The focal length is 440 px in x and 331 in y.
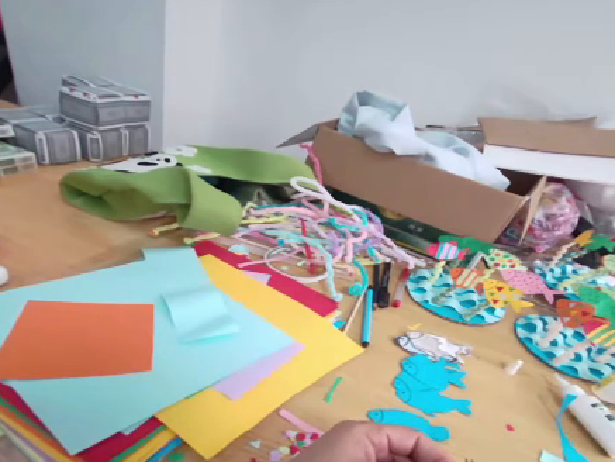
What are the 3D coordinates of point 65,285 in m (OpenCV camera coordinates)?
(-0.239, 0.075, 0.455)

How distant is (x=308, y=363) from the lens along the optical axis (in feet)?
1.32

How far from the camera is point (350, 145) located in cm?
65.1

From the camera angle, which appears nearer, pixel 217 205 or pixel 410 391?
pixel 410 391

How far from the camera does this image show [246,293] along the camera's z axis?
479mm

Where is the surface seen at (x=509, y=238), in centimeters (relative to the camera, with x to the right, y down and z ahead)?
(35.7, 1.8, 75.9)

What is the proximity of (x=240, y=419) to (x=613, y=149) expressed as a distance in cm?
78.9

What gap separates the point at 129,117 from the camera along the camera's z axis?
0.81 metres

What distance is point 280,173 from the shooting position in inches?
25.49

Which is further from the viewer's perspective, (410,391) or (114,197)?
(114,197)

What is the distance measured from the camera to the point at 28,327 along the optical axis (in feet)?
1.29

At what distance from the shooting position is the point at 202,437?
1.015ft

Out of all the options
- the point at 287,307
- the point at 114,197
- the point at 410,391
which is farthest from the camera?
the point at 114,197

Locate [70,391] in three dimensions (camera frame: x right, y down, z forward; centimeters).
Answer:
(-18.1, 16.3, 33.1)

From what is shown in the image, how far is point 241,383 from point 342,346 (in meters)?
0.12

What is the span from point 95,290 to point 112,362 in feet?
0.39

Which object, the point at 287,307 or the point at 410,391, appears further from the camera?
the point at 287,307

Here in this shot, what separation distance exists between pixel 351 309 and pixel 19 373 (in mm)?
322

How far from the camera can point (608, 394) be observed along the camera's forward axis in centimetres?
43.7

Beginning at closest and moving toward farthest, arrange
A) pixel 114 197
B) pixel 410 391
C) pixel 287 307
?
1. pixel 410 391
2. pixel 287 307
3. pixel 114 197

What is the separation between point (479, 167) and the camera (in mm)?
638

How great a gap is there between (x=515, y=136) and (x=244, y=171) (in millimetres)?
468

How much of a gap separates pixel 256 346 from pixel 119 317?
0.13 m
